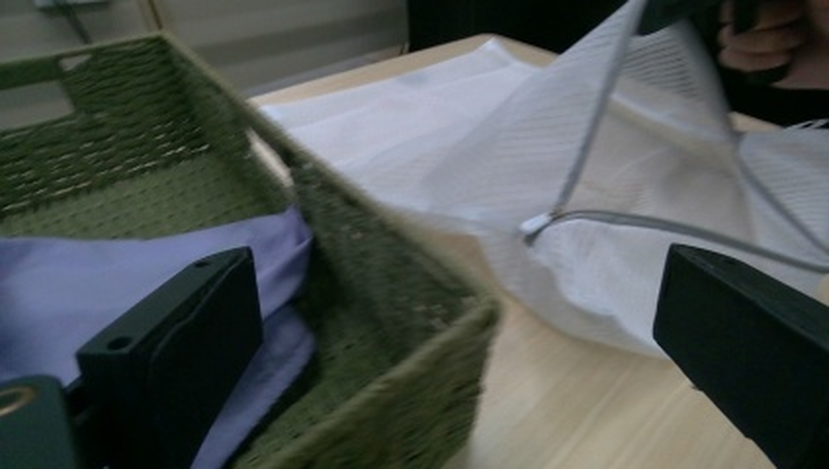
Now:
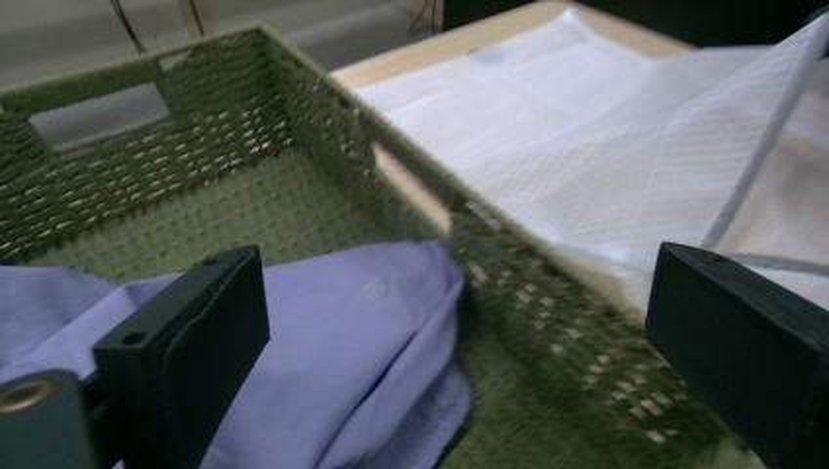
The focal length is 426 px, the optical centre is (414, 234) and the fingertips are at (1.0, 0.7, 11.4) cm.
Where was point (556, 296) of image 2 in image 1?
[375, 239]
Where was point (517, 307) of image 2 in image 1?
[352, 256]
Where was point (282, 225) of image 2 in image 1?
[180, 216]
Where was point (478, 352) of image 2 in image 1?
[339, 319]
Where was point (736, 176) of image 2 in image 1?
[577, 139]
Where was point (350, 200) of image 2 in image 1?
[250, 195]
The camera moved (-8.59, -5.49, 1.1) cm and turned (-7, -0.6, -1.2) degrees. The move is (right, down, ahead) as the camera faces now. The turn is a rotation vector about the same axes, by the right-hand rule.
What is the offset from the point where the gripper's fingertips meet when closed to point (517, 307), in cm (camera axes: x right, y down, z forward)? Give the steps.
In image 1: (352, 256)
Lens distortion: small
With the camera's turn undone = (352, 256) rotated by (7, 0.6, 1.2) degrees = (357, 203)
Parallax in x = 357 - 517 = -160 px
Pixels from centre = 357 - 414 = -57 px
Depth = (focal length · move right - pixels from centre · move ahead) / parallax = (426 · (-8.59) - (-57) · 1.1) / (-160) = (-3659.34 - (-62.7)) / (-160) = -3596.64 / (-160) = 22.5 cm
Right of the camera = (x - centre x) · depth / focal length = (517 - 414) · 22.5 / 426 = 5.4 cm
Down from the camera = (y - centre y) · depth / focal length = (307 - 234) · 22.5 / 426 = 3.9 cm
Offset = (right, down, depth) - fingertips = (5.4, 3.9, 22.5) - (1.0, 0.7, 11.4) = (4.4, 3.2, 11.1) cm
Is that point where the fingertips would close? no
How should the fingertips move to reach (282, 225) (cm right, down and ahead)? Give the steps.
In image 1: (180, 216)
Lens distortion: small
With the camera's turn undone = (180, 216) rotated by (7, 0.6, 1.2) degrees = (184, 159)
Parallax in x = 184 - 282 = -98 px
Pixels from centre = 184 - 414 = -230 px
Depth = (focal length · move right - pixels from centre · move ahead) / parallax = (426 · (-8.59) - (-230) · 1.1) / (-98) = (-3659.34 - (-253)) / (-98) = -3406.34 / (-98) = 34.8 cm
Right of the camera = (x - centre x) · depth / focal length = (282 - 414) · 34.8 / 426 = -10.8 cm
Down from the camera = (y - centre y) · depth / focal length = (225 - 234) · 34.8 / 426 = -0.7 cm
Offset = (right, down, depth) - fingertips = (-10.8, -0.7, 34.8) - (1.0, 0.7, 11.4) = (-11.8, -1.4, 23.4) cm
Is that point where the fingertips would close? no
